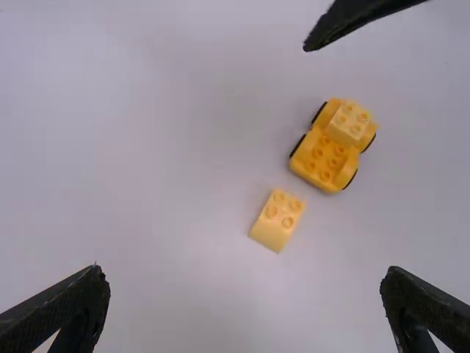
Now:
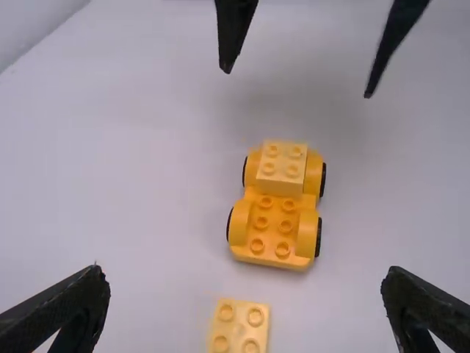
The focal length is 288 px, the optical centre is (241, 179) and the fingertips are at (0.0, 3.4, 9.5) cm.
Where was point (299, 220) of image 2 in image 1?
[345, 164]
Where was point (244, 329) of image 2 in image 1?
[287, 210]
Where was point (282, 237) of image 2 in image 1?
[328, 168]
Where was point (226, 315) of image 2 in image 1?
[278, 198]
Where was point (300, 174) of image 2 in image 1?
[359, 134]
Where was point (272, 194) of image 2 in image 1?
[332, 138]
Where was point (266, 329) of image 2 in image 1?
[300, 215]
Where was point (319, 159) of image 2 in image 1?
[374, 130]
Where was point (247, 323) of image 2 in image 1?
[290, 208]
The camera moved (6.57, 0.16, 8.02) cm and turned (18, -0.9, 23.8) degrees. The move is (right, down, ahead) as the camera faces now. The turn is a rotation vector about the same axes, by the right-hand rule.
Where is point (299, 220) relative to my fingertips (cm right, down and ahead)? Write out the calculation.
Match in image 1: (345, 164)
Lens distortion: small
Corrected for the turn = (345, 164) rotated by (-18, 0.9, -23.8) degrees = (355, 210)
Shift in x = 355 − 299 = 56 px
Pixels from centre = 355 − 241 = 114 px
Depth = (focal length × move right − pixels from centre × move ahead) ÷ shift = (288 × 6.57 − 114 × 8.02) ÷ 56 = (1892.16 − 914.28) ÷ 56 = 977.88 ÷ 56 = 17.5 cm
Right of the camera = (x − centre x) × depth ÷ focal length = (299 − 241) × 17.5 ÷ 288 = 3.5 cm
Down from the camera = (y − centre y) × depth ÷ focal length = (220 − 179) × 17.5 ÷ 288 = 2.5 cm
Offset = (right, down, depth) − fingertips = (3.5, 2.5, 17.5) − (0.0, 3.4, 9.5) = (3.5, -0.9, 8.0) cm
Is that point where the fingertips would close? no
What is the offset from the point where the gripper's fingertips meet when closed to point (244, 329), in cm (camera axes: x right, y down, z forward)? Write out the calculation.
Match in image 1: (287, 210)
Lens distortion: small
Corrected for the turn = (287, 210) rotated by (-18, 0.9, -23.8) degrees = (324, 280)
Shift in x = 324 − 244 = 80 px
Pixels from centre = 324 − 241 = 83 px
Depth = (focal length × move right − pixels from centre × move ahead) ÷ shift = (288 × 6.57 − 83 × 8.02) ÷ 80 = (1892.16 − 665.66) ÷ 80 = 1226.5 ÷ 80 = 15.3 cm
Right of the camera = (x − centre x) × depth ÷ focal length = (244 − 241) × 15.3 ÷ 288 = 0.2 cm
Down from the camera = (y − centre y) × depth ÷ focal length = (329 − 179) × 15.3 ÷ 288 = 8.0 cm
Offset = (right, down, depth) − fingertips = (0.2, 8.0, 15.3) − (0.0, 3.4, 9.5) = (0.2, 4.6, 5.8) cm
Is that point where the fingertips would close? no
